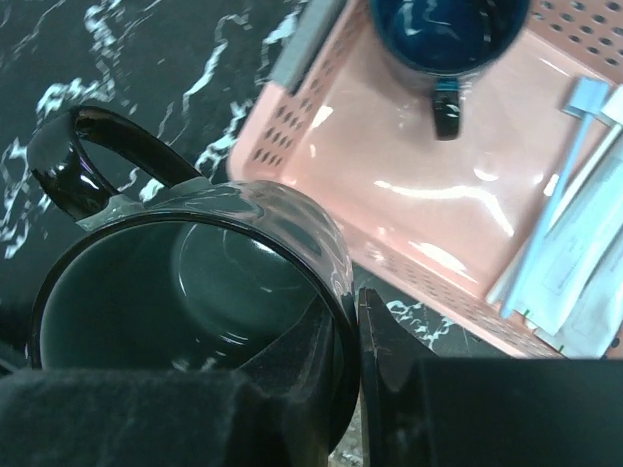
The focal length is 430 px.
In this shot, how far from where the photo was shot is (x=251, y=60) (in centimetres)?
33.8

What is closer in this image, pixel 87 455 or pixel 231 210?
pixel 87 455

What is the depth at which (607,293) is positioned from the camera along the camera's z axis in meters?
0.284

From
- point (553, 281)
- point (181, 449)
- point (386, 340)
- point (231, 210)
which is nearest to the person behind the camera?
point (181, 449)

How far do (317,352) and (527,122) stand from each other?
0.294 meters

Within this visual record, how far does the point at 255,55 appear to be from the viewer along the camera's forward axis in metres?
0.338

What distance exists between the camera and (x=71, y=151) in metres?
0.120

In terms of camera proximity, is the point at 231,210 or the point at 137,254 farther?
the point at 137,254

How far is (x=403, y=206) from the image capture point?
0.329 metres

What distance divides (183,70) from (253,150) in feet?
0.434

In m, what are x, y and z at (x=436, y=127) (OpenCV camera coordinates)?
(0.074, -0.063, 0.251)

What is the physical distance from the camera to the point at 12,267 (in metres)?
0.387

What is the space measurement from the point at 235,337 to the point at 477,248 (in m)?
0.215

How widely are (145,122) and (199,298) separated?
0.227 meters

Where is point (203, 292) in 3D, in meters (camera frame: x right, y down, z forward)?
(-0.043, 0.024, 0.180)

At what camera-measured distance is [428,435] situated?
32mm

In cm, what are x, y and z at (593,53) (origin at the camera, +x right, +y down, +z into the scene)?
(19.4, -12.5, 28.1)

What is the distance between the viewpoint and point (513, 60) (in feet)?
1.004

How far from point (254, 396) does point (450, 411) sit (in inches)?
0.58

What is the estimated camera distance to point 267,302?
0.179m

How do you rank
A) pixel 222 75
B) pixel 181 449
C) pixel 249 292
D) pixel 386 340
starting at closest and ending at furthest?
pixel 181 449
pixel 386 340
pixel 249 292
pixel 222 75

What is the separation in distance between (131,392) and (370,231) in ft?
1.007

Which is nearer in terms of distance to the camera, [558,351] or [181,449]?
[181,449]
